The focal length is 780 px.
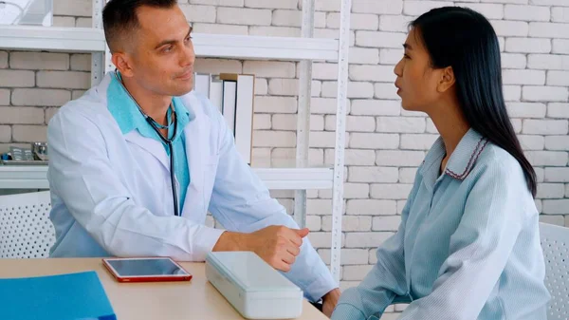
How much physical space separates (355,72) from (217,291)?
211 cm

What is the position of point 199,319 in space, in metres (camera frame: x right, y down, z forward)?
(-0.13, 0.24, 1.17)

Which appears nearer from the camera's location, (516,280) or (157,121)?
(516,280)

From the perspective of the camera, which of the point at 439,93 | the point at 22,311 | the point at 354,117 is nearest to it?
the point at 22,311

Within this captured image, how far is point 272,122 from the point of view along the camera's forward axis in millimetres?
3240

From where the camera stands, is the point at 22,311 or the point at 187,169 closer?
the point at 22,311

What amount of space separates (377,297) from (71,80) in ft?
5.53

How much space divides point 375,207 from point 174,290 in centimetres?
215

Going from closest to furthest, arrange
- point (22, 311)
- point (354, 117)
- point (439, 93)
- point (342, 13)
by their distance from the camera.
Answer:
1. point (22, 311)
2. point (439, 93)
3. point (342, 13)
4. point (354, 117)

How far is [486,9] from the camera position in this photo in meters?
3.42

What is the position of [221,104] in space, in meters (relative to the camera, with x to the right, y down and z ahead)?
(-0.23, -0.20, 2.90)

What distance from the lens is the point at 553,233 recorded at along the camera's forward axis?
181cm

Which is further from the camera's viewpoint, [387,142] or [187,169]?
[387,142]

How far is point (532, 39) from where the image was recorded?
3.48 m

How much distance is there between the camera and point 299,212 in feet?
10.4

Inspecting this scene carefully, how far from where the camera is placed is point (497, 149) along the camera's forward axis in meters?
1.64

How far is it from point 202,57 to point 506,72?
1.35 meters

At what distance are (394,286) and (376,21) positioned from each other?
170 cm

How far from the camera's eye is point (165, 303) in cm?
125

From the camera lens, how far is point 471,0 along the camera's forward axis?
340 centimetres

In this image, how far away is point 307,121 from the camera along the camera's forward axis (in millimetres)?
3248

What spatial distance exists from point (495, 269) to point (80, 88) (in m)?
2.00

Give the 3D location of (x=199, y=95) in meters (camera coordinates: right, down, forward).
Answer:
(-0.25, -0.19, 2.34)
